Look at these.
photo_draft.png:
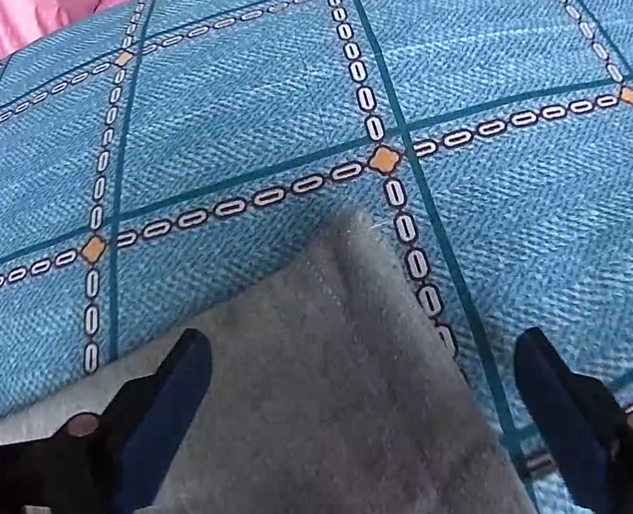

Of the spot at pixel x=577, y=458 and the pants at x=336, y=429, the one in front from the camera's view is the spot at pixel x=577, y=458.
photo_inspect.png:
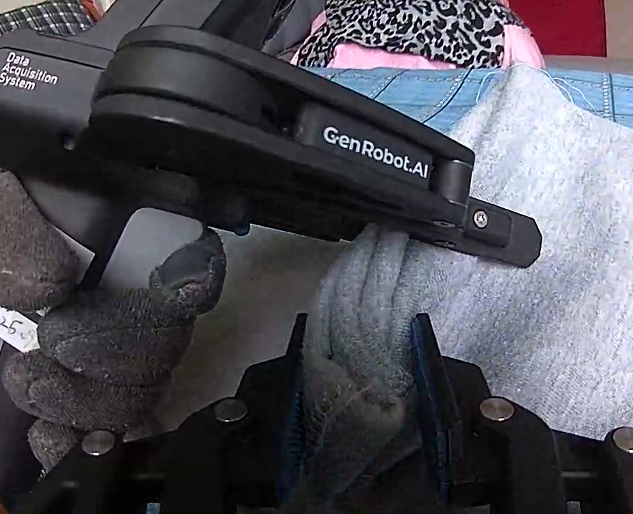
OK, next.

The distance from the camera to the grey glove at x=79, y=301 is 10 cm.
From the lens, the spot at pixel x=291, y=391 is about 9 cm away.
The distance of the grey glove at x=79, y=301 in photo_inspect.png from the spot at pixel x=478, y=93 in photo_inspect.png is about 67 cm.
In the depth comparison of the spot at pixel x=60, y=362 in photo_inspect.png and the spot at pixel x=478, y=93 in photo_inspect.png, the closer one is the spot at pixel x=60, y=362 in photo_inspect.png.
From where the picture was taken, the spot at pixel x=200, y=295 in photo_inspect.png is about 11 cm away.
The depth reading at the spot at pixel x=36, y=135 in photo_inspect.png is 8 cm.
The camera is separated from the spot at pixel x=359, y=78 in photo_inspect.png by 79 cm.
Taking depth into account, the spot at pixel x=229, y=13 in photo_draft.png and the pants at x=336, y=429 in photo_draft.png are 23 cm apart.
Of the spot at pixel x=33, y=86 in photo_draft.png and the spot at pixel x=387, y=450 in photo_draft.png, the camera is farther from the spot at pixel x=33, y=86 in photo_draft.png.
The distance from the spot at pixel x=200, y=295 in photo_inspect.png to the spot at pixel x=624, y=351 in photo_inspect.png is 13 cm.
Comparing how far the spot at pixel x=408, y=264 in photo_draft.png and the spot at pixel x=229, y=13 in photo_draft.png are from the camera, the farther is the spot at pixel x=229, y=13 in photo_draft.png.
